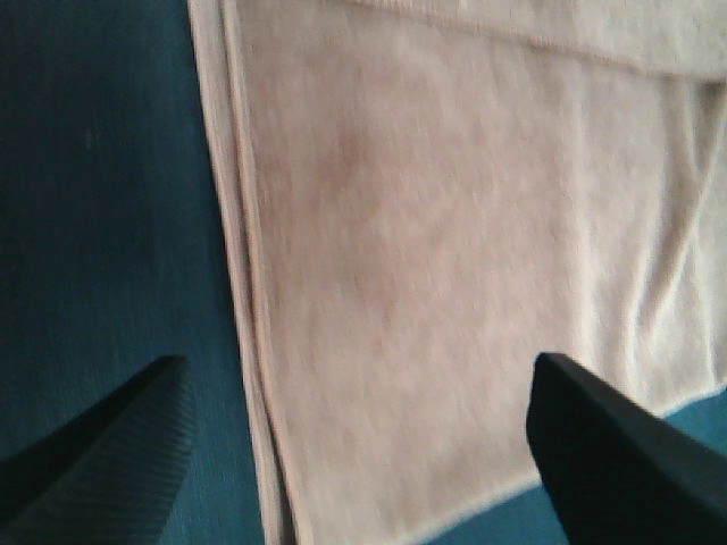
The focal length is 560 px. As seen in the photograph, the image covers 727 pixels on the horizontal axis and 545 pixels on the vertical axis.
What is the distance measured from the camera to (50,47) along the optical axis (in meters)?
0.145

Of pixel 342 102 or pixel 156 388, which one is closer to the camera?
pixel 156 388

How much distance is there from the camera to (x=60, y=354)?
0.489 feet

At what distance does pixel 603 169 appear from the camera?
26.8 cm

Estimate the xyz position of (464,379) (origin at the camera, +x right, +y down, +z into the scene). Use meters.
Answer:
(0.042, 0.054, 0.229)

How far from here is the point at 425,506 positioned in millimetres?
222

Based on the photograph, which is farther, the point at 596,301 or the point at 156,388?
the point at 596,301

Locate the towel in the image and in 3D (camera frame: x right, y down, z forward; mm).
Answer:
[454,261], at (37, 6, 222)

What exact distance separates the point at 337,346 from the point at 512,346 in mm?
88

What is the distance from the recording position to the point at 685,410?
0.322m

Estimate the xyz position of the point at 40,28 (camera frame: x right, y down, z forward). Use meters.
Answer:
(-0.081, -0.056, 0.144)

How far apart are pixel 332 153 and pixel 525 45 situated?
104 mm

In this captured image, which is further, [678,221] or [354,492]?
[678,221]

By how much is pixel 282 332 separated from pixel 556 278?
13.5cm

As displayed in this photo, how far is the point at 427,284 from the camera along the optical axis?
0.215m

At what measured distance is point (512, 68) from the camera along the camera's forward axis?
0.232 metres

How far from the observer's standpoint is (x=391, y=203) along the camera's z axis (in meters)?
0.204
